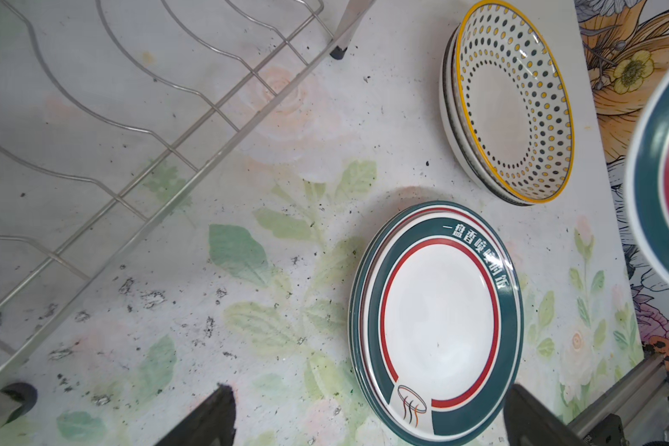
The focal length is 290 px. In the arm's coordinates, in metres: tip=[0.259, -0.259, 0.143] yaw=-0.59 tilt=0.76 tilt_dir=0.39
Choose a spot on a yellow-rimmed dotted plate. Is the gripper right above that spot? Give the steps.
Yellow-rimmed dotted plate: at (519, 130)
Going straight down, the gripper lands at: (288, 337)
Offset right in the picture ≈ 0.261 m
Offset up in the picture ≈ 0.210 m
Picture right, in the arm's axes = (cos(yaw), sin(yaw)) = (cos(-0.59), sin(-0.59)) = (0.831, -0.556)
Picture up, in the arm's axes = (-sin(yaw), cos(yaw)) = (0.556, 0.831)
Move = offset right × picture right + offset up × picture up = 0.261 × (0.831, -0.556) + 0.210 × (0.556, 0.831) = (0.334, 0.029) m
New position = tip + move = (0.259, -0.259) + (0.334, 0.029) = (0.593, -0.230) m
Distance to move = √(0.334² + 0.029²) = 0.335 m
Lined up (within 0.02 m)? 0.335 ≥ 0.02, so no
